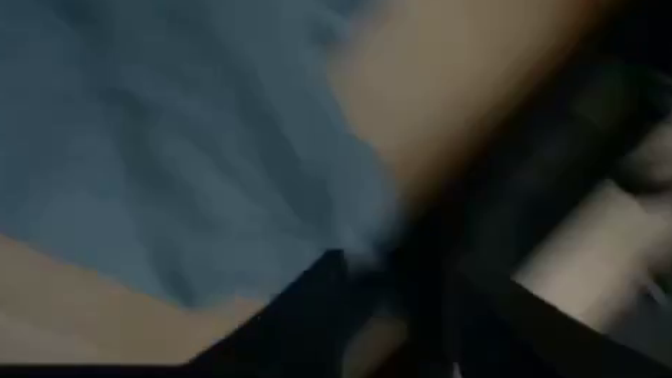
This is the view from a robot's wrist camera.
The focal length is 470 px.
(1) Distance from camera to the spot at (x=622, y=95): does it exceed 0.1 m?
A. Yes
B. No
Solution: A. Yes
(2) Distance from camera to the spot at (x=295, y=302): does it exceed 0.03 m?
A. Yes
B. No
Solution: A. Yes
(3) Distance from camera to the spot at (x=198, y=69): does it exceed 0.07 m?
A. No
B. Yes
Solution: B. Yes
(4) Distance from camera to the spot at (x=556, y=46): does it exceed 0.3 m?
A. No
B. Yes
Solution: A. No
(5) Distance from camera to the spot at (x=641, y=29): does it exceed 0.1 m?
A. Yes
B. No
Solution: A. Yes
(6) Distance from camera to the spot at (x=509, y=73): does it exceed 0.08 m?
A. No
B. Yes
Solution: B. Yes
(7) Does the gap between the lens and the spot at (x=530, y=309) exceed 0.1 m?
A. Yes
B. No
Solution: B. No
